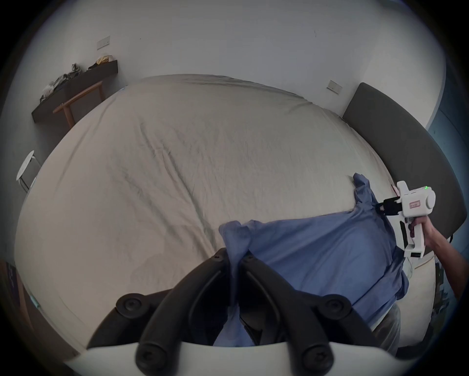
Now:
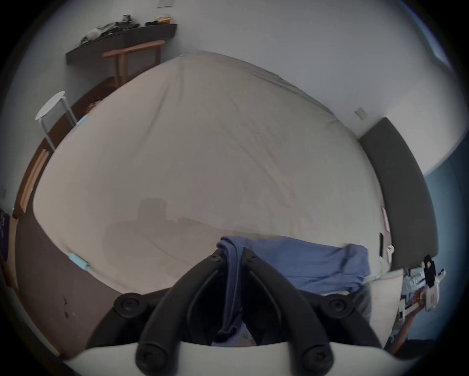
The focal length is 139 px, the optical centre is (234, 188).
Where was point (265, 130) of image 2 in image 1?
[181, 139]
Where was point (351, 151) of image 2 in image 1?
[335, 130]
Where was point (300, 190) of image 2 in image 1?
[242, 217]
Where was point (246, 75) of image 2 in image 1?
[182, 86]
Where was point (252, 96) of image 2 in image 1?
[178, 104]
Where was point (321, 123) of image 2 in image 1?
[285, 108]
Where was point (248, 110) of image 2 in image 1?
[163, 121]
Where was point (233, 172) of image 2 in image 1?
[114, 217]
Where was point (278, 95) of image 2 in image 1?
[220, 93]
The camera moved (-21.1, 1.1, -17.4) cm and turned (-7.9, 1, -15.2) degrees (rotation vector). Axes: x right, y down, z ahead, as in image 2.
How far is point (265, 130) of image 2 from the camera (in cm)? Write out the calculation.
Same point in image 1: (181, 139)
Lens distortion: too large to triangulate
Estimated depth ≈ 47.3 cm
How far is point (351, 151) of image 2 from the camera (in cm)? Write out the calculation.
Same point in image 1: (335, 130)
Lens distortion: too large to triangulate
Estimated depth ≈ 85.1 cm
